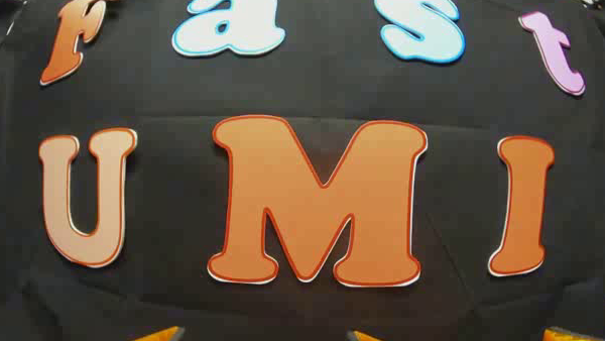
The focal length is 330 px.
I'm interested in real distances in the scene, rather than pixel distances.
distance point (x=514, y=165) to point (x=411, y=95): 25.1cm
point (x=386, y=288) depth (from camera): 53.2cm
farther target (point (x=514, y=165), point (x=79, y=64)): point (x=79, y=64)
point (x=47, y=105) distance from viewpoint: 60.6cm
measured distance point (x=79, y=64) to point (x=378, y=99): 68.5cm
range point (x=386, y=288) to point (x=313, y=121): 36.0cm
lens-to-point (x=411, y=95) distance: 58.3cm
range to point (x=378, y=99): 57.6cm
